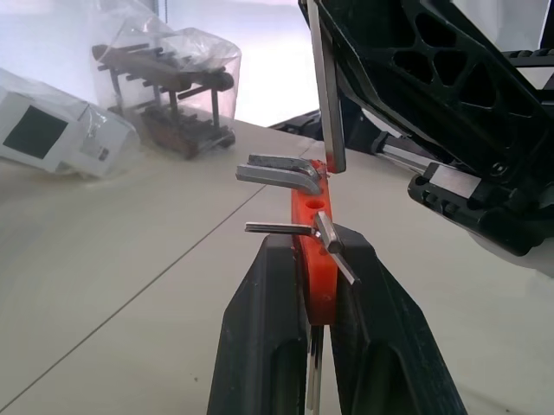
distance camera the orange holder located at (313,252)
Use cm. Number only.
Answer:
7.6
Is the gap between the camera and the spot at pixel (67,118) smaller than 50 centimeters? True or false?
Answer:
true
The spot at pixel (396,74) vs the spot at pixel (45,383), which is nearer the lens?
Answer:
spot at pixel (396,74)
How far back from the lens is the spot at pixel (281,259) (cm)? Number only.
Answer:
7.5
